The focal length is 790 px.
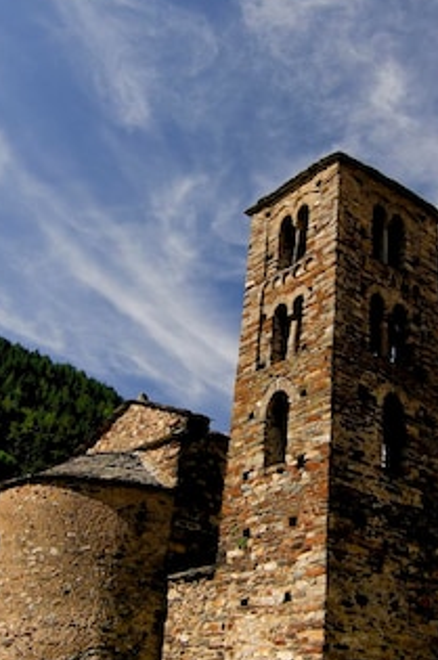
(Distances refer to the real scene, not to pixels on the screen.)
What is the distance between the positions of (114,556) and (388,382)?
881 centimetres

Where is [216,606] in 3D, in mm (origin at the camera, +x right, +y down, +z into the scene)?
(-26, 6835, 19531)

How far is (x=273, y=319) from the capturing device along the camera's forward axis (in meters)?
22.5

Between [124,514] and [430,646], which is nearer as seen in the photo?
[430,646]

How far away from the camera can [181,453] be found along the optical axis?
77.8 feet

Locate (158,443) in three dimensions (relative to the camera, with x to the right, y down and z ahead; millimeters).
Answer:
(-1843, 3509, 24546)

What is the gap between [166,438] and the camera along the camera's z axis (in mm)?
24212

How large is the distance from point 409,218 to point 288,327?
5.67m

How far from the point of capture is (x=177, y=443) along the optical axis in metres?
23.9

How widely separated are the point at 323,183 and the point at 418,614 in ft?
39.4

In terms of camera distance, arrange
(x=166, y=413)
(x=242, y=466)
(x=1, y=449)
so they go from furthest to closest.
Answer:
(x=1, y=449)
(x=166, y=413)
(x=242, y=466)

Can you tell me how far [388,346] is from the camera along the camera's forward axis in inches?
859

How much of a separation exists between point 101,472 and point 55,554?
259 cm

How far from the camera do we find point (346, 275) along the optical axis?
69.2 ft

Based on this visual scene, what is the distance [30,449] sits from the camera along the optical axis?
7817 cm

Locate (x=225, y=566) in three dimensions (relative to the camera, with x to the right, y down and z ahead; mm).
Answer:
(181, 5876, 19587)

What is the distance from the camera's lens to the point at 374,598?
57.9 ft

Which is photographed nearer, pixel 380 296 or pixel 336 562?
pixel 336 562

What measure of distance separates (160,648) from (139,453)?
6133 millimetres

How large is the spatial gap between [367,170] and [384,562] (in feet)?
37.4

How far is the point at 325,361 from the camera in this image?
19.5 metres

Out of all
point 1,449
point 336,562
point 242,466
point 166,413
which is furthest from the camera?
point 1,449

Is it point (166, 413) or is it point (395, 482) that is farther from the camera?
point (166, 413)
